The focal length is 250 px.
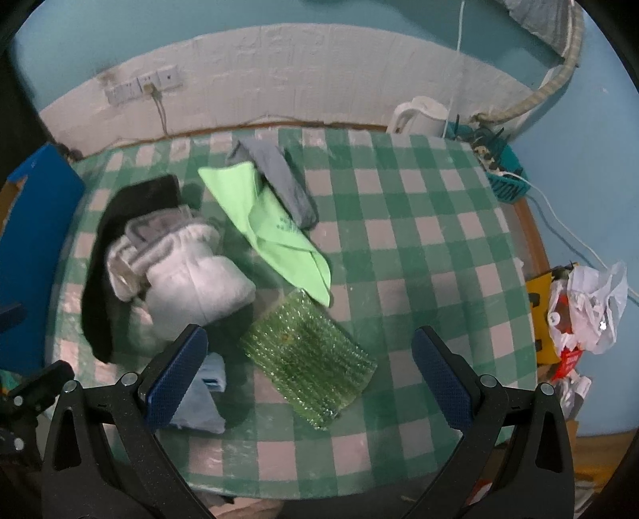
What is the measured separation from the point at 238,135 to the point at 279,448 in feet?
1.119

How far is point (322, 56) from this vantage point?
0.554 meters

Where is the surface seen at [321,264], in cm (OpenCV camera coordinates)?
(1.1, 0.6, 23.3)

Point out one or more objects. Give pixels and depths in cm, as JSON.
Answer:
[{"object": "white kettle", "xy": [419, 115], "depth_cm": 55.7}, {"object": "table", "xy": [419, 223], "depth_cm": 25.9}, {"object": "light green cloth", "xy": [272, 227], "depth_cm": 23.4}, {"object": "grey sock", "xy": [279, 179], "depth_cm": 23.6}]

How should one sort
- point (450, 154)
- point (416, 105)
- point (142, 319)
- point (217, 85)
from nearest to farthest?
point (142, 319) < point (450, 154) < point (416, 105) < point (217, 85)

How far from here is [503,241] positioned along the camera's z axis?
233 millimetres

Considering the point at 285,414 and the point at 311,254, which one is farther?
the point at 311,254

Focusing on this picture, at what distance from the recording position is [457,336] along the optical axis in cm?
20.7

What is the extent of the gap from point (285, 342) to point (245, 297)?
1.97 inches

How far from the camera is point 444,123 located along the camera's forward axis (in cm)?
54.9

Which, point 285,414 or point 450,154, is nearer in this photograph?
point 285,414

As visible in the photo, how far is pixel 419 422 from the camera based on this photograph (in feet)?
0.556

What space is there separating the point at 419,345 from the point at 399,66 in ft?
2.699

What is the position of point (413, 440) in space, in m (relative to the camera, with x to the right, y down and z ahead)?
(0.093, 0.161, 0.161)

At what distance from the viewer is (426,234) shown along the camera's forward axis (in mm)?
254

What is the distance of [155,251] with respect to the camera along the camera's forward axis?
0.545 ft

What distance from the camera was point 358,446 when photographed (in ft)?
0.517

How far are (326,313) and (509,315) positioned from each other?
209mm
